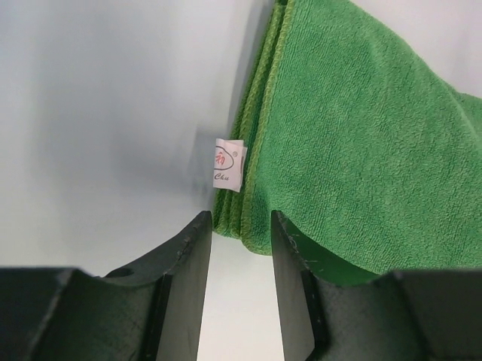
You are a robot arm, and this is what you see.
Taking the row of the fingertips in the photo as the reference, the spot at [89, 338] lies below it.
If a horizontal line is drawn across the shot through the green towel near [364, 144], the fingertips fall below it.
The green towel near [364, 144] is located 8.1 centimetres from the end effector's fingertips.
